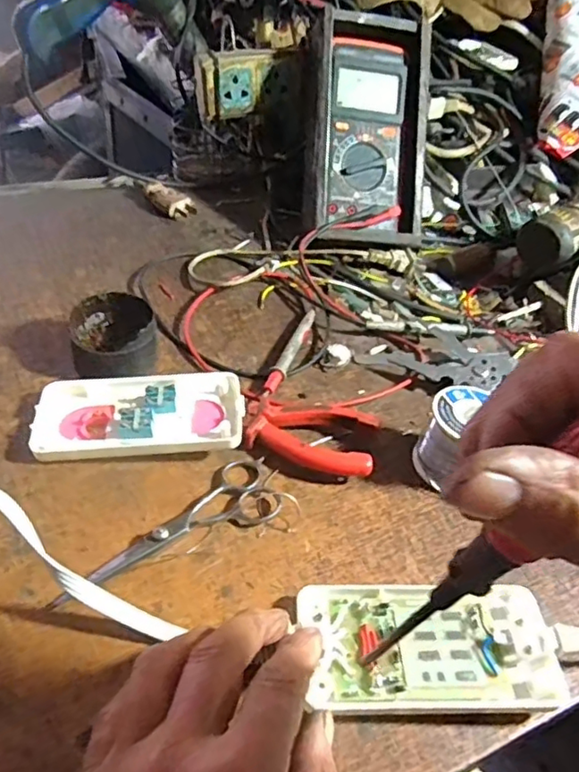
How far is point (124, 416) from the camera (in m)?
0.37
